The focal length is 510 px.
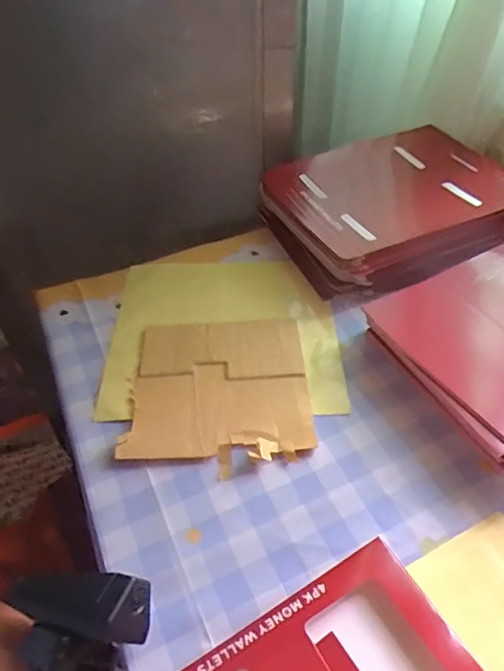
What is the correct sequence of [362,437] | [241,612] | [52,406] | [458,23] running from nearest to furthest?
[241,612], [362,437], [458,23], [52,406]

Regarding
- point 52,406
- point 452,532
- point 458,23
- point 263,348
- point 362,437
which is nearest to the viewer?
point 452,532

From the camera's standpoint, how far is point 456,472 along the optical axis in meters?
0.400

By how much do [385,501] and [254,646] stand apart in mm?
139

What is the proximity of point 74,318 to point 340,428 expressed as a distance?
286 mm

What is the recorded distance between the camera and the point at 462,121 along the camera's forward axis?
69.5cm

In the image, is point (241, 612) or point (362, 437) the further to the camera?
point (362, 437)

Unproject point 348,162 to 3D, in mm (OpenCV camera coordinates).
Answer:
(137, -245, 729)

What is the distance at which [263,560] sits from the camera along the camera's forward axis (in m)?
0.359

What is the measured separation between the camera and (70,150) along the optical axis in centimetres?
84.2

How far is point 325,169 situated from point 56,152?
0.441 metres

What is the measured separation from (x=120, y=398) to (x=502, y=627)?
1.081 feet

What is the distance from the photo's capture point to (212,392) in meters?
0.459

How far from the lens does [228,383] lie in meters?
0.467

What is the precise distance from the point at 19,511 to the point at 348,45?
1021 millimetres

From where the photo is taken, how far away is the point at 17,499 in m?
0.949

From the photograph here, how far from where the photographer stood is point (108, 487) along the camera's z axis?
0.399 m

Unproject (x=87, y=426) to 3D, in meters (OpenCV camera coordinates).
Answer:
(-0.138, 0.076, 0.431)

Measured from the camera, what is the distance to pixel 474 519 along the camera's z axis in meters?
0.376

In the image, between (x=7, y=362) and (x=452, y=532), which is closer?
(x=452, y=532)

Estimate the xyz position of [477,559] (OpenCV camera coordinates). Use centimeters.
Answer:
(15.7, 15.6, 35.9)

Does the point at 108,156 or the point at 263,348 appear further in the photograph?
the point at 108,156

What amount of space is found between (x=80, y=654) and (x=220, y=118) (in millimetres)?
740
